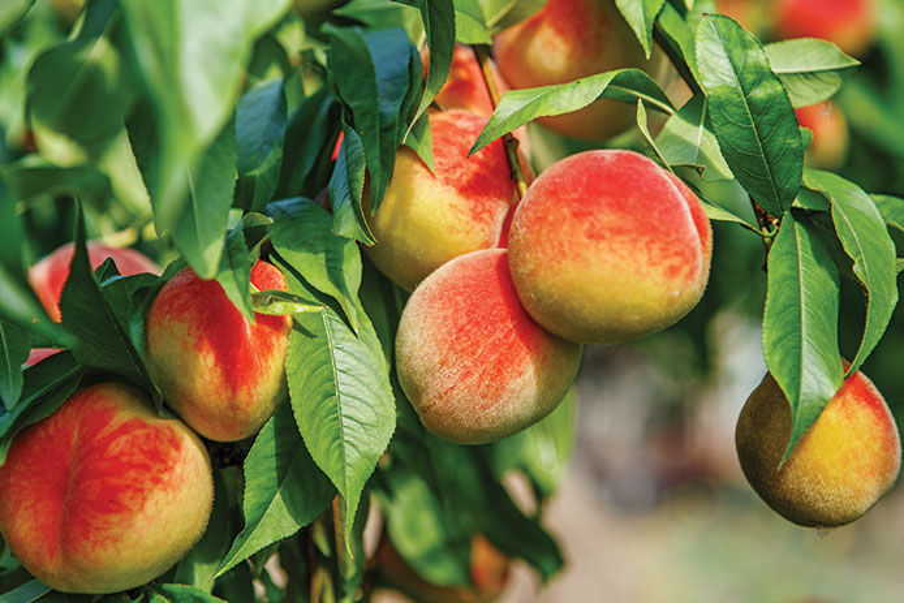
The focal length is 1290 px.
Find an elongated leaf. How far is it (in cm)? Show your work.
Location: (340, 399)
Endpoints: (291, 274), (351, 526)
Apparent span = √((351 - 291)² + (526 - 274)²) = 259 px
Actual span ≈ 9.3 cm
Distance from the camera = focal length · actual span / apparent span = 1290 · 9.3 / 259 = 46.3 cm
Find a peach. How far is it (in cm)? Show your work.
Location: (610, 246)
Endpoints: (508, 254), (709, 241)
Apparent span = √((709 - 508)² + (254 - 241)²) = 201 px
Actual span ≈ 7.2 cm
Distance from the camera = focal length · actual span / apparent span = 1290 · 7.2 / 201 = 46.2 cm
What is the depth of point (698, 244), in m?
0.46
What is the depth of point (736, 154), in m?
0.48
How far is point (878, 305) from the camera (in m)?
0.46
